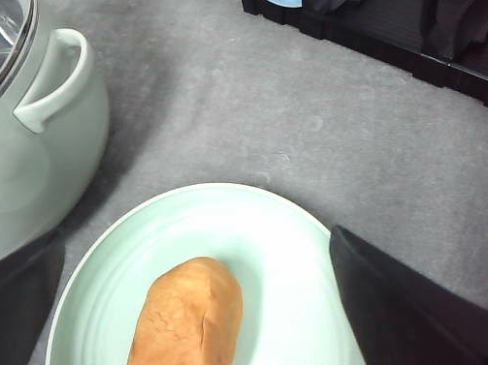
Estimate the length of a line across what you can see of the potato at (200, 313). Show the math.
Real size ~ 6.1 cm
Opposite edges: (140, 313), (242, 313)
Apparent size = 242 - 140 = 102 px
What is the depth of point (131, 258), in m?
0.318
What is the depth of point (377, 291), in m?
0.098
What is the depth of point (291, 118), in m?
0.361
